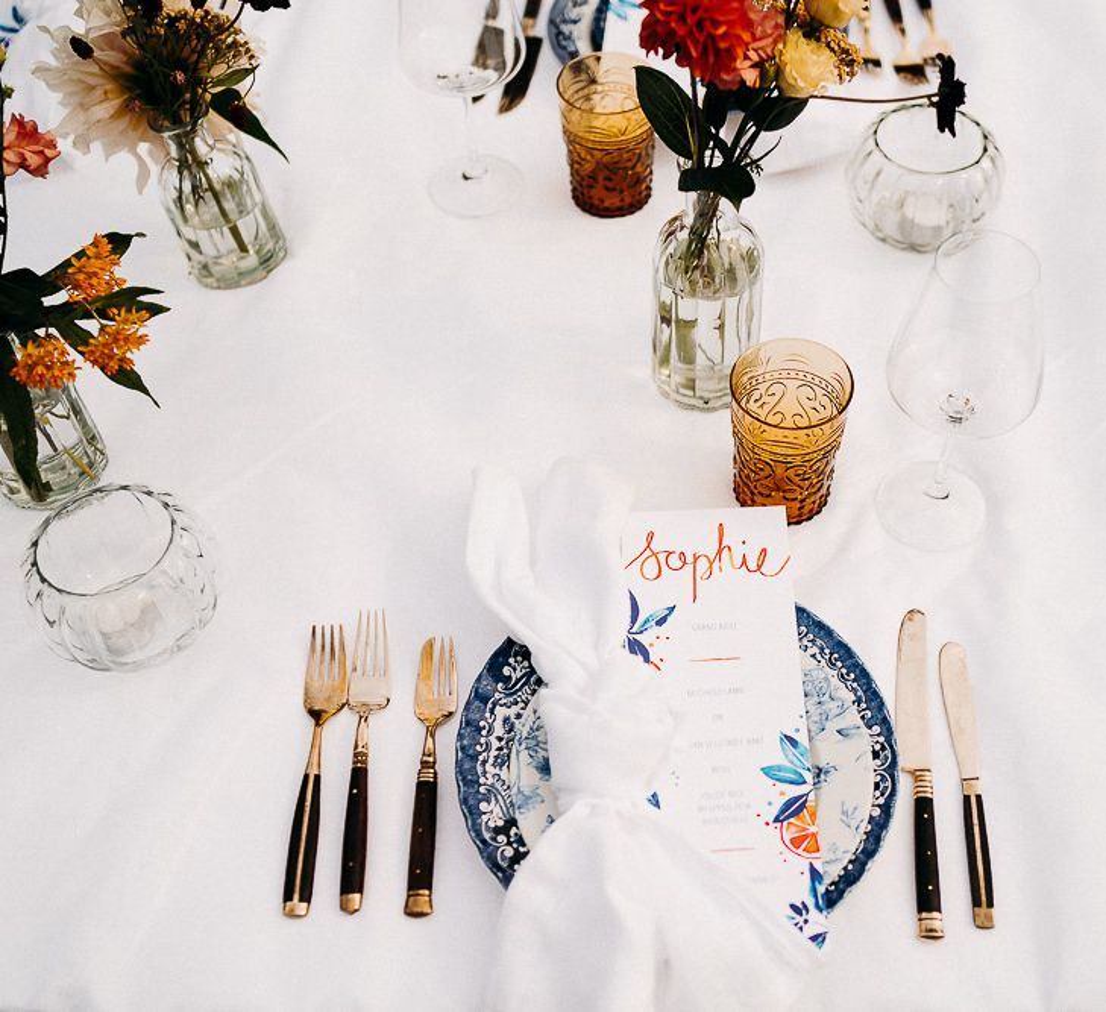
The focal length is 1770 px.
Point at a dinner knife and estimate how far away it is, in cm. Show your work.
Location: (917, 766)
Endpoints: (908, 612), (932, 936)
Span in pixels = √((932 − 908)² + (936 − 612)²) = 325 px
True span ≈ 18.5 cm
Distance = focal length × true span / span in pixels = 1770 × 18.5 / 325 = 100.8 cm
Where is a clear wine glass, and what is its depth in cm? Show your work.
Location: (964, 378)
Endpoints: (921, 545), (997, 232)
Span in pixels = √((997 − 921)² + (545 − 232)²) = 322 px
True span ≈ 18.7 cm
Distance = focal length × true span / span in pixels = 1770 × 18.7 / 322 = 102.8 cm
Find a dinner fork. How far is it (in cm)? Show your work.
Location: (358, 773)
Endpoints: (349, 912), (373, 612)
Span in pixels = √((373 − 349)² + (912 − 612)²) = 301 px
True span ≈ 18.0 cm
Distance = focal length × true span / span in pixels = 1770 × 18.0 / 301 = 105.8 cm
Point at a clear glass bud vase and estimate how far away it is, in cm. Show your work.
Location: (704, 301)
Endpoints: (694, 407), (715, 196)
Span in pixels = √((715 − 694)² + (407 − 196)²) = 212 px
True span ≈ 13.6 cm
Distance = focal length × true span / span in pixels = 1770 × 13.6 / 212 = 113.5 cm
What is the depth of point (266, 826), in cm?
101.8
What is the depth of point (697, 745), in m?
1.002
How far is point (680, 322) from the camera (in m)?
1.150
